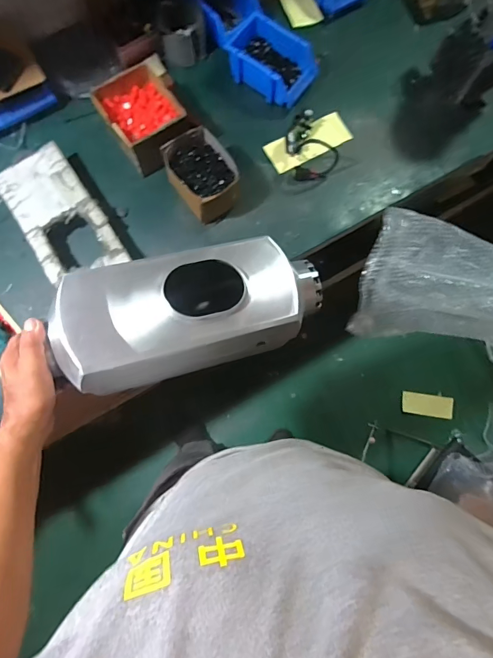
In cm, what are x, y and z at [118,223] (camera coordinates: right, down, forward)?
(-26.8, -22.0, 81.4)

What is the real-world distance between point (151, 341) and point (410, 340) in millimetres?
1199

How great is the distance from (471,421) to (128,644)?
4.981 feet

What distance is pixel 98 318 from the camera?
0.449 metres

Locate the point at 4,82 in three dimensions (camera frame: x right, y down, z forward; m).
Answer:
(-0.481, -0.489, 0.772)

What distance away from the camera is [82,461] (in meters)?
1.342

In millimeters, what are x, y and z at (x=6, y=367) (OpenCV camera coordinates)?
(-283, 45, 457)

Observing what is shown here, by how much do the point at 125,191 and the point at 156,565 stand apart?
2.603 ft

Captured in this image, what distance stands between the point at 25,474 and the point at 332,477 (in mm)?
317

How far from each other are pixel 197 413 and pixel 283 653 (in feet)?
4.241

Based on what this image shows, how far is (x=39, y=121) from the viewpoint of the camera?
860 millimetres

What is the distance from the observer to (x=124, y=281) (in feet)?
1.545

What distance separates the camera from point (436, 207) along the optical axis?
1.509 metres

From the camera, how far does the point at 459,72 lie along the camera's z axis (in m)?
0.809

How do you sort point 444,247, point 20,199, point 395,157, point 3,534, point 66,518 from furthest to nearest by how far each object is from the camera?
point 66,518
point 395,157
point 20,199
point 444,247
point 3,534

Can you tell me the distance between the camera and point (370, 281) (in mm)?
624

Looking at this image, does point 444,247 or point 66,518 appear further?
point 66,518

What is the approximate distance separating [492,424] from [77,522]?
1.514m

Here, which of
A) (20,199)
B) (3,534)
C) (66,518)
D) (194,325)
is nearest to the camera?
(3,534)

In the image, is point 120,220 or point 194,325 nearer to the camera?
point 194,325

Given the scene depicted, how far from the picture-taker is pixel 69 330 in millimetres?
440

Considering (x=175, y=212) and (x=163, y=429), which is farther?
(x=163, y=429)

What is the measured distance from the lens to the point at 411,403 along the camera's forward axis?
1419 millimetres
